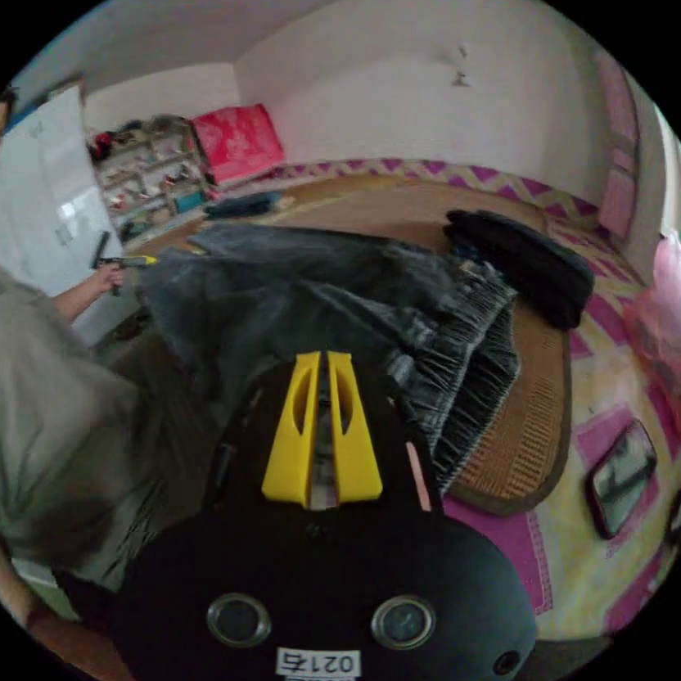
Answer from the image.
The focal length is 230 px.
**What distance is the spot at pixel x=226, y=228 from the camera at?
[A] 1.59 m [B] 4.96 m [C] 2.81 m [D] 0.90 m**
[D]

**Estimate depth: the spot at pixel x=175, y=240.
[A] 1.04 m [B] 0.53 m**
[A]

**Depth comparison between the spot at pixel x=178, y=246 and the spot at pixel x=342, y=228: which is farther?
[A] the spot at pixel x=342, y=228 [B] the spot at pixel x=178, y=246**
[B]

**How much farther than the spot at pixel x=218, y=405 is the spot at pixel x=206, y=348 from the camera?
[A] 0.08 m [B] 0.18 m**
[A]

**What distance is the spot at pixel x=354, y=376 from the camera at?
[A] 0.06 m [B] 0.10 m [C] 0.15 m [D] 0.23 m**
[B]

